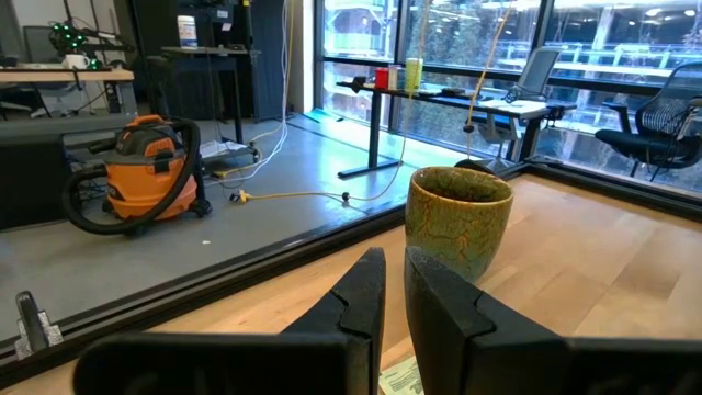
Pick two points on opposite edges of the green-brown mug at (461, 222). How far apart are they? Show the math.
Actual span ≈ 9.4 cm
Edges: (406, 209), (502, 233)
Apparent span = √((502 - 406)² + (233 - 209)²) = 99 px
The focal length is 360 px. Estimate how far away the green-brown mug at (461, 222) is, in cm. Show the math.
Distance from the camera = focal length · actual span / apparent span = 360 · 9.4 / 99 = 34.2 cm
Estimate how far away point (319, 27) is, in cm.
503.2
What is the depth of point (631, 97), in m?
2.877
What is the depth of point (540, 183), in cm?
71.1
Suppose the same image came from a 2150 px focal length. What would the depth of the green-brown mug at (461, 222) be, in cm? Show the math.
Distance from the camera = focal length · actual span / apparent span = 2150 · 9.4 / 99 = 204.1 cm
